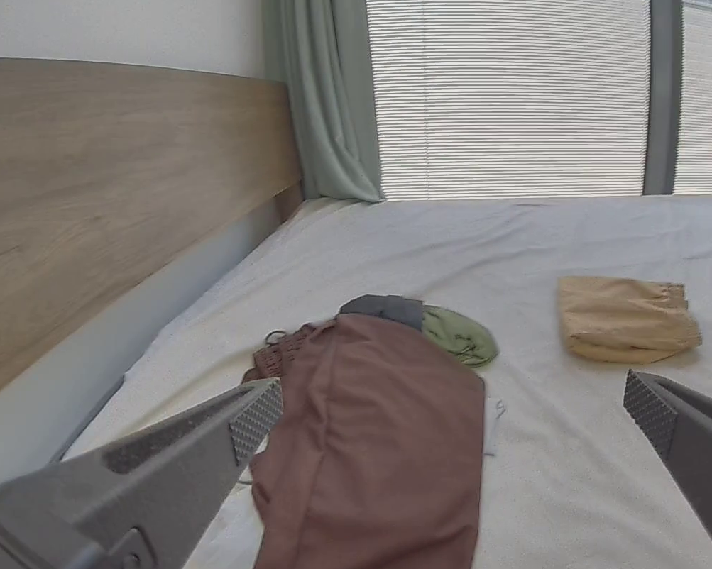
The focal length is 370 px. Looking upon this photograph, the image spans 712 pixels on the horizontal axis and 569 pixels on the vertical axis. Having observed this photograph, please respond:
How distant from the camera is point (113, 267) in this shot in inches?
23.70

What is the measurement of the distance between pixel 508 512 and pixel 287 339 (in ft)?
1.254

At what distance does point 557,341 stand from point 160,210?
2.565ft

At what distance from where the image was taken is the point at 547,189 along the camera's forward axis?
1.443 metres

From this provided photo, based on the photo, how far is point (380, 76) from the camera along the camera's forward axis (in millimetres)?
1326

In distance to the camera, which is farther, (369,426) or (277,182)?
(277,182)

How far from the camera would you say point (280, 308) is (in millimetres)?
736

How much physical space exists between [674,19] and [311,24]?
60.21 inches

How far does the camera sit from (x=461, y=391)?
47.7 cm

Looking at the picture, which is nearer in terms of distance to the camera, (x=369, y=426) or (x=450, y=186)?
(x=369, y=426)

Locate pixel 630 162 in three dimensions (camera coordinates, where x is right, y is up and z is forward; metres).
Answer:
(1.259, 0.528, 1.321)

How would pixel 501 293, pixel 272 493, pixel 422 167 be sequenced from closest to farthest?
1. pixel 272 493
2. pixel 501 293
3. pixel 422 167

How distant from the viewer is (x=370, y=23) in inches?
49.15

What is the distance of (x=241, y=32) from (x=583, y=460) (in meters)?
1.353

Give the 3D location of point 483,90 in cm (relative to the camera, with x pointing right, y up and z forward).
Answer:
(50.1, 78.9, 129.3)

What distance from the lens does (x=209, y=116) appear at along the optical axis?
0.862m

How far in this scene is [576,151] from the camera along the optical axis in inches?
52.92

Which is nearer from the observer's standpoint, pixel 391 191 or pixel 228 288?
pixel 228 288

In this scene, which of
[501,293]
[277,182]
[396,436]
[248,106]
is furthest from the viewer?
[277,182]

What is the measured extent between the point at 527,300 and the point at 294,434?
49.9 centimetres

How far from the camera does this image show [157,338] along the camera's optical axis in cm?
66.6

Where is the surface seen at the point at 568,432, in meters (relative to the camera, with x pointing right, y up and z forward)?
(0.251, -0.198, 0.404)

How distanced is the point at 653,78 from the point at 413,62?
1.121 m
